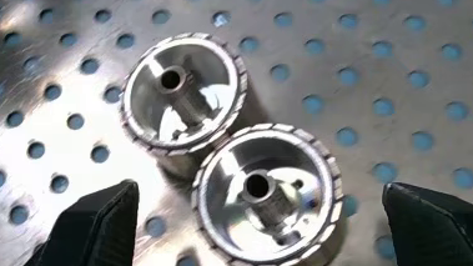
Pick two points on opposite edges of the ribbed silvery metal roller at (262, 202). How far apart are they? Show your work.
Actual span ≈ 3.4 cm
Opposite edges: (192, 205), (342, 200)
Apparent span = sqrt((342 - 192)^2 + (205 - 200)^2) = 150 px
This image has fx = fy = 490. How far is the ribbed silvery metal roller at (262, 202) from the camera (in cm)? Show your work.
Distance = focal length * actual span / apparent span = 490 * 3.4 / 150 = 11.1 cm
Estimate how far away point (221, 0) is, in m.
0.170
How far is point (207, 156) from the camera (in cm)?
12.7
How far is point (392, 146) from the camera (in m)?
0.140
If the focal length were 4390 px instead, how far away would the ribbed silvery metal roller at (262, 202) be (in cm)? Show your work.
Distance = focal length * actual span / apparent span = 4390 * 3.4 / 150 = 99.5 cm
